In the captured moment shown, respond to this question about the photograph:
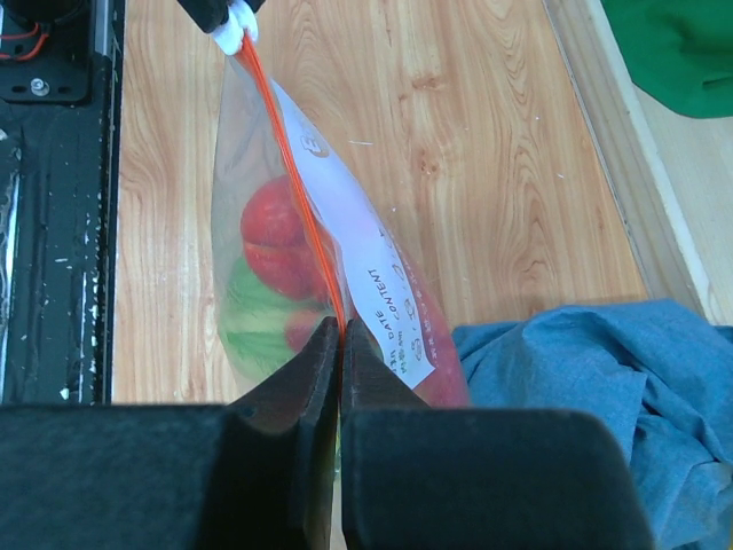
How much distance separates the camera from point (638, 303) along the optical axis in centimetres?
37.0

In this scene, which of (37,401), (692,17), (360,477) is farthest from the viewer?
(692,17)

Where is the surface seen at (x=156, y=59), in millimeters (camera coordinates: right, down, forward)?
(-190, -196, 406)

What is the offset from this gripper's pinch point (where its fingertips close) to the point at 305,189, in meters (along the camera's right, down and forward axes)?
(-0.014, -0.049, 0.011)

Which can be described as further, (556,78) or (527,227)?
(556,78)

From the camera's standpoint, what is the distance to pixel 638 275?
1.403 ft

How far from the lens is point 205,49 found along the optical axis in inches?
16.35

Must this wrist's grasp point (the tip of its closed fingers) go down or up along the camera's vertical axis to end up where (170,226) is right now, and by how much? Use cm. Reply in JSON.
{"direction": "up", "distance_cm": 5.8}

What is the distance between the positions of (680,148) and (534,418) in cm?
55.4

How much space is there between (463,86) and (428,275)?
0.659 feet

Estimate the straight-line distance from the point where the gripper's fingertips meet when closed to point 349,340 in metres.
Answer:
0.029

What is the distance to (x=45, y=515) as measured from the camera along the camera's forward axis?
2.9cm

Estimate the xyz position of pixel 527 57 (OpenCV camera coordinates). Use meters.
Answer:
(0.173, -0.226, 0.466)

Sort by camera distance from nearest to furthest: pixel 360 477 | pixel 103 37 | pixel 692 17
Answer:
pixel 360 477 < pixel 103 37 < pixel 692 17

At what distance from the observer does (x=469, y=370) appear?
344 millimetres

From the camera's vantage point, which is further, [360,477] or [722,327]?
[722,327]

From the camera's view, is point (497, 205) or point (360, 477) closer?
point (360, 477)

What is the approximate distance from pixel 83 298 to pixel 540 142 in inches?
17.28

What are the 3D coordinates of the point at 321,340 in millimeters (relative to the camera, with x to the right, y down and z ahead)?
(-11, 18, 120)

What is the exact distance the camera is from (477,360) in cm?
34.5

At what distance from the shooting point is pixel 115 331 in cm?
35.0

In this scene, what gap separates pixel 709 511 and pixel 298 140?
30.2 centimetres

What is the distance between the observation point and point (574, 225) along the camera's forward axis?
43.0 centimetres

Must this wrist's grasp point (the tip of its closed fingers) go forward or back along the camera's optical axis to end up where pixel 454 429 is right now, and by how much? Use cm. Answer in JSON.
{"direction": "back", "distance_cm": 11.7}

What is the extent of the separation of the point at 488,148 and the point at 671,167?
19.8cm

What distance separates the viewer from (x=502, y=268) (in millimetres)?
409

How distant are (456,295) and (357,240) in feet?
0.820
